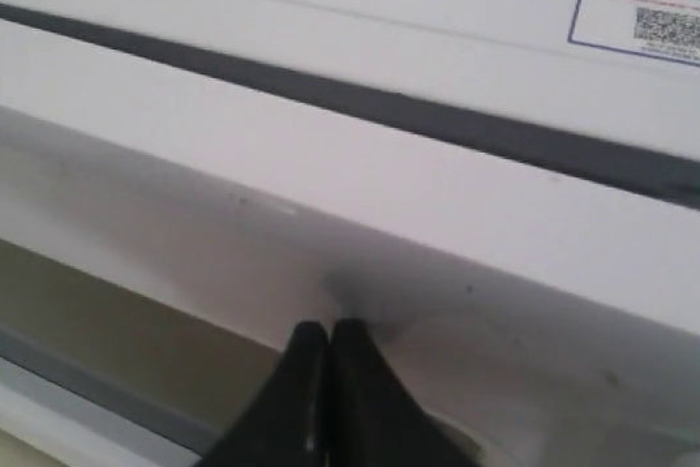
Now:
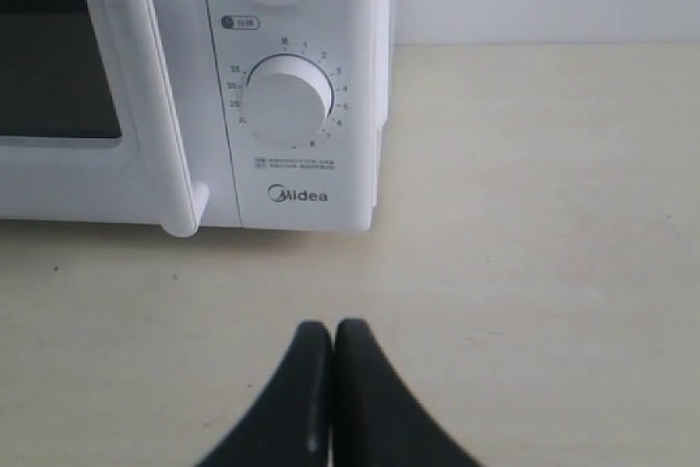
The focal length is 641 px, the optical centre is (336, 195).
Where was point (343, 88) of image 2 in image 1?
out of view
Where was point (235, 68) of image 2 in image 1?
out of view
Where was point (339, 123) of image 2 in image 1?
out of view
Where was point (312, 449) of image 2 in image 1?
on the gripper
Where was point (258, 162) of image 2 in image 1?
out of view
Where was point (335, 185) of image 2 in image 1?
out of view
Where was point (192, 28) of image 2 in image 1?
out of view
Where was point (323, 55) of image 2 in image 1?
out of view
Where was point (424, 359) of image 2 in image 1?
out of view
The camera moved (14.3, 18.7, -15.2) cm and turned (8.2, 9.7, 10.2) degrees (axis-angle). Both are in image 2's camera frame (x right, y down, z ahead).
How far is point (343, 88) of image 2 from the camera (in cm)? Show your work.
Same point in image 1: out of view, so can't triangulate
Depth ≈ 32.7 cm
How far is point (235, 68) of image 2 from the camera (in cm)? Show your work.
Same point in image 1: out of view, so can't triangulate
Depth ≈ 32.9 cm
